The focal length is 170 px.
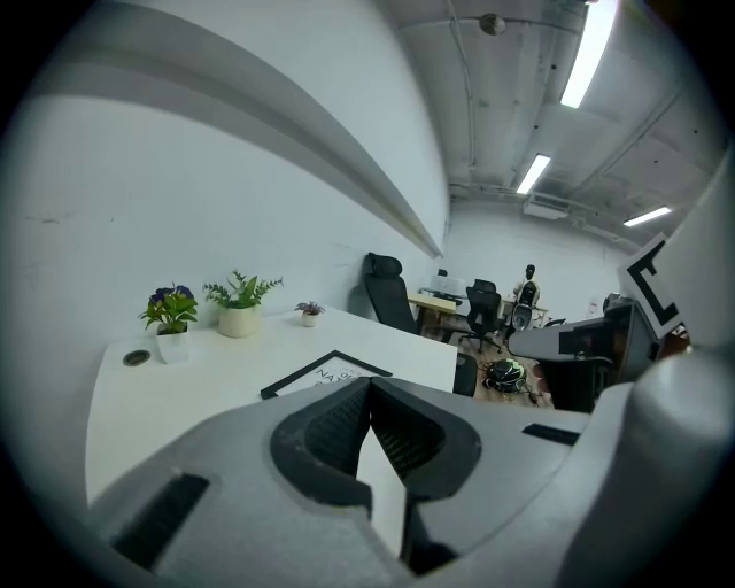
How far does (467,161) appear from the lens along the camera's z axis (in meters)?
2.425

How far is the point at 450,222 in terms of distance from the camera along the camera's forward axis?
13.529 ft

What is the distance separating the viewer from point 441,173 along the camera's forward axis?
2.371 metres

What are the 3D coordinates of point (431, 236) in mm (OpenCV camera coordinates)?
(857, -768, 2197)

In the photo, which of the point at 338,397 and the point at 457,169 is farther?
the point at 457,169

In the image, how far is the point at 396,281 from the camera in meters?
1.291

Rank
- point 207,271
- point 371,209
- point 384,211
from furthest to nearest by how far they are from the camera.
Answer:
point 384,211 > point 371,209 > point 207,271

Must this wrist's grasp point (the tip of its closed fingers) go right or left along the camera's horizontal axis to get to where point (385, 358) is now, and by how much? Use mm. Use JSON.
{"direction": "right", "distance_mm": 37}

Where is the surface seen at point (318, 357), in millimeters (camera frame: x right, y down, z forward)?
(-118, 157, 392)

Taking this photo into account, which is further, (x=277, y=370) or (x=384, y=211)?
(x=384, y=211)

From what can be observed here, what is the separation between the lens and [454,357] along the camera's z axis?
18.92 inches

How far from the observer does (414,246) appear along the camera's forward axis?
2.164 meters

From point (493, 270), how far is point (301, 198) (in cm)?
456.6

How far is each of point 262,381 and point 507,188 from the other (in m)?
4.708

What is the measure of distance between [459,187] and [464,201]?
632mm

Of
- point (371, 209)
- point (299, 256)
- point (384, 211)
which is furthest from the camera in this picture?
point (384, 211)

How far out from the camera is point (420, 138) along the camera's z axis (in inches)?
49.36

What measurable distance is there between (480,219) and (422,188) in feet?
11.028

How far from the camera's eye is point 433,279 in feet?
9.153

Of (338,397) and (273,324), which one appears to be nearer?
(338,397)

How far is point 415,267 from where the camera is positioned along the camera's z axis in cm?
240.9

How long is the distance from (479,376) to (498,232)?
11.938 feet

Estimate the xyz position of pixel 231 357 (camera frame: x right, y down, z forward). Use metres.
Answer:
(-0.300, 0.144, 0.309)

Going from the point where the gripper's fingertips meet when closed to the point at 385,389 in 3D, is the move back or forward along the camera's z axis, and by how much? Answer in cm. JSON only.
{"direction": "back", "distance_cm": 2.0}

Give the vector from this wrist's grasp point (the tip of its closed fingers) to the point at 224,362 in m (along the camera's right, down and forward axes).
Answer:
(-0.311, 0.094, 0.179)

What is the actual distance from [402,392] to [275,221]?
2.141ft

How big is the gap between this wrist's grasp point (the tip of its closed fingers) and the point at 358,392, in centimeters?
2.3
